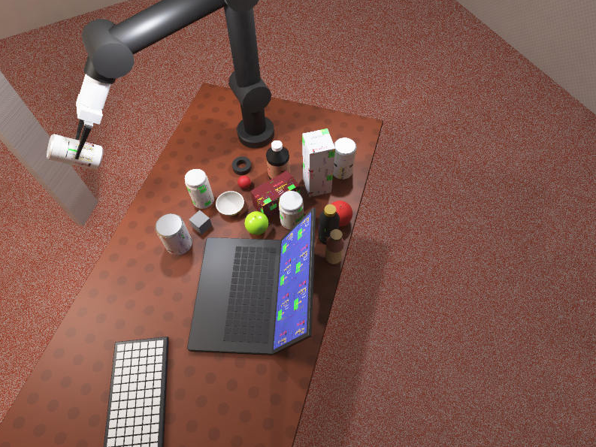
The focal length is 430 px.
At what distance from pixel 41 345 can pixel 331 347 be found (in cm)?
135.8

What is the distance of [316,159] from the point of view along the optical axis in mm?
1152

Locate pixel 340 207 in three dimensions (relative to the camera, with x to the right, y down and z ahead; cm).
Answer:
(11.8, -4.4, 119.9)

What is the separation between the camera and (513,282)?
2.161 meters

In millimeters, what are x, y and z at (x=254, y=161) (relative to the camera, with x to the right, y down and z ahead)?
(-138, -198, 1372)

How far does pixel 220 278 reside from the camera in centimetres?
115.8

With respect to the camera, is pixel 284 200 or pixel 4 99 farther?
pixel 4 99

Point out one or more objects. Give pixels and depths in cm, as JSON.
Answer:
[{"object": "bottle", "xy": [277, 159], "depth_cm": 123.7}, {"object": "laptop", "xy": [255, 293], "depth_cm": 113.4}, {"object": "can", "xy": [173, 234], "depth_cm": 111.6}]

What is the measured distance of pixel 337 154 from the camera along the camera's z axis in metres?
1.239

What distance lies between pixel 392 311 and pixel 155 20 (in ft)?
5.329

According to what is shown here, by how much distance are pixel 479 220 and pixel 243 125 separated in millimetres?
1524

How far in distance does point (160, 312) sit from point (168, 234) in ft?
0.672

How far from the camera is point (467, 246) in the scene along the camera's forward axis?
2.266 meters

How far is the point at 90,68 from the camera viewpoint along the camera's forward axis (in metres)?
1.004

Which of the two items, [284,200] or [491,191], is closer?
[284,200]

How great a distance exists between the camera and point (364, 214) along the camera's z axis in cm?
237.5

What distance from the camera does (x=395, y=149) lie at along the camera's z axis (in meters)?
2.602

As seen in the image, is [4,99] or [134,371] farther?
[4,99]
